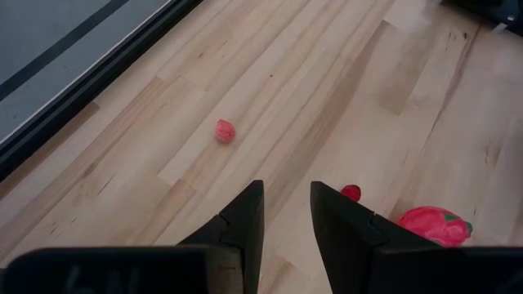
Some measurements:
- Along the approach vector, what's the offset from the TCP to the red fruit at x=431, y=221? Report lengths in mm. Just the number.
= 133
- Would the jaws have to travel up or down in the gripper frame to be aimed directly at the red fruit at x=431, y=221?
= down
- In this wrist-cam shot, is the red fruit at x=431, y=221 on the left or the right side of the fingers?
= right
